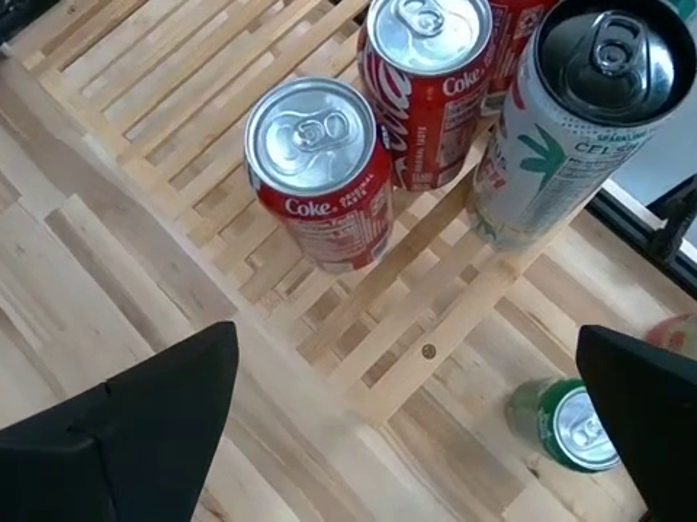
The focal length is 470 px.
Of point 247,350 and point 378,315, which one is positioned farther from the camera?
point 247,350

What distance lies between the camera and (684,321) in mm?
391

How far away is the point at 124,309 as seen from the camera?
493mm

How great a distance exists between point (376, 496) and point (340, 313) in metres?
0.221

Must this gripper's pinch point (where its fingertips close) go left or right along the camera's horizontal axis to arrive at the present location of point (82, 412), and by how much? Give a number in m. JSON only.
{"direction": "left", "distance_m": 0.053}

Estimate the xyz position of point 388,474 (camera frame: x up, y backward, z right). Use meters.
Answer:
(-0.197, -0.430, 0.037)

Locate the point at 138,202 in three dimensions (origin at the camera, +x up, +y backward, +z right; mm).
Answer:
(64, -521, -226)

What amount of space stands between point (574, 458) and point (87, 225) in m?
0.511

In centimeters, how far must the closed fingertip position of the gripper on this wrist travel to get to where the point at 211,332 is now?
4.6

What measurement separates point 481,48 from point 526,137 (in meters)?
0.046

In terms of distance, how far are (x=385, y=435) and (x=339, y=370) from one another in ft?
0.583

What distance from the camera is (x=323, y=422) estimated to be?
44.7 centimetres

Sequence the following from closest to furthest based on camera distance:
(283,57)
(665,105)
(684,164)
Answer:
(665,105), (283,57), (684,164)

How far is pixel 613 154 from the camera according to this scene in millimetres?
170

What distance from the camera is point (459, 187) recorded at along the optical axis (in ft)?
1.024

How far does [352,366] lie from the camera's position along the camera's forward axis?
29.4 centimetres

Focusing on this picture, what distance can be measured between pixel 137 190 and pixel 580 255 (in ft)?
1.548

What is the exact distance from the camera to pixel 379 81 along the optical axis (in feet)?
0.683

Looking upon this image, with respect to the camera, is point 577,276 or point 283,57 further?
point 577,276

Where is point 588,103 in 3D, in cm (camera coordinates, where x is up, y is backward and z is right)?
(5.3, -15.4, 8.2)

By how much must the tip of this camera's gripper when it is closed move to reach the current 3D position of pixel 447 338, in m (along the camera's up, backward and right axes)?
(-0.030, -0.183, 0.046)

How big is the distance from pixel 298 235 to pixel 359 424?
0.275 metres

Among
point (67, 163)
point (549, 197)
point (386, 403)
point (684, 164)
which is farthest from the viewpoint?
point (684, 164)

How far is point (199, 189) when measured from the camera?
1.090ft

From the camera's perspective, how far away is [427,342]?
0.958 feet

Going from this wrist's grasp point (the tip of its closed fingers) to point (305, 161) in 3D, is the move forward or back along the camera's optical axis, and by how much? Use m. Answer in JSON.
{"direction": "forward", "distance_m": 0.083}

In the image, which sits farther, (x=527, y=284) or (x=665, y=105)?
(x=527, y=284)
